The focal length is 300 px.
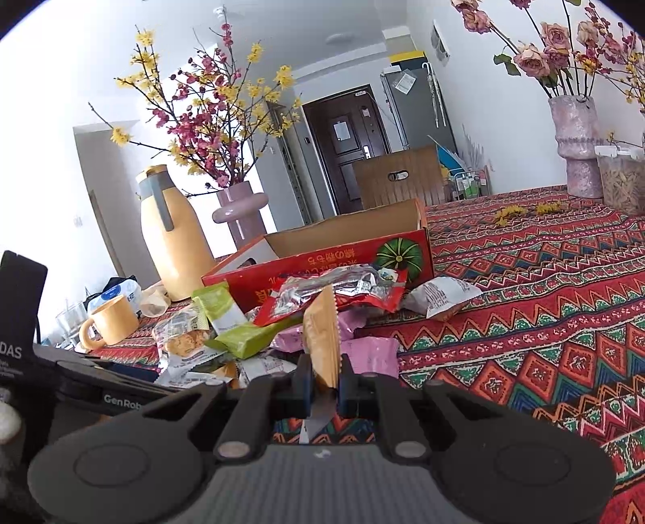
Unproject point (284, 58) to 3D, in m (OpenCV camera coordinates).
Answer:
(-0.548, -3.268, 3.246)

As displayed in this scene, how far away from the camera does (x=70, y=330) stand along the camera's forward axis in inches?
20.33

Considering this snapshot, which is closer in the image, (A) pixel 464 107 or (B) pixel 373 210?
(B) pixel 373 210

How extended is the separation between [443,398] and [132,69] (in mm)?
3629

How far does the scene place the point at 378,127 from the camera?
4263 millimetres

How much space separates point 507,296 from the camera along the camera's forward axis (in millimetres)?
265

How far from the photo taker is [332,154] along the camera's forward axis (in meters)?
4.591

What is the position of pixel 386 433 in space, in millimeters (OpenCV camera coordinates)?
(14, 32, 62)

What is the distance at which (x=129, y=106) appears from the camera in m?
2.537

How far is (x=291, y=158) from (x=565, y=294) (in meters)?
3.944

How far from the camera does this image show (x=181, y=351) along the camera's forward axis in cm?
28.7

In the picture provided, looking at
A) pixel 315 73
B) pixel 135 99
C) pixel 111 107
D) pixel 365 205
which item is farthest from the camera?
pixel 315 73

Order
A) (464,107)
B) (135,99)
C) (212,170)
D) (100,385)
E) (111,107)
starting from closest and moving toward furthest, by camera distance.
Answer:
(100,385), (212,170), (464,107), (111,107), (135,99)

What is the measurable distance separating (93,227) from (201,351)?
2.975 metres

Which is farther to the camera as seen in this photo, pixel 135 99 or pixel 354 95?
pixel 354 95

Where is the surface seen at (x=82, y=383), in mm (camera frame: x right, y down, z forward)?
(-136, 52, 122)

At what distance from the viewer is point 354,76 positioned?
12.226ft

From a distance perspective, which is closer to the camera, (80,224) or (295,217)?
(80,224)

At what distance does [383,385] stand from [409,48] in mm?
4151

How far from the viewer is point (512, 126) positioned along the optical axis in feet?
3.507

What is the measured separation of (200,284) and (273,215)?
2.525 meters

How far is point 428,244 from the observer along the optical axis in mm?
321

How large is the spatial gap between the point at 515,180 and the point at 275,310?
155.7 centimetres
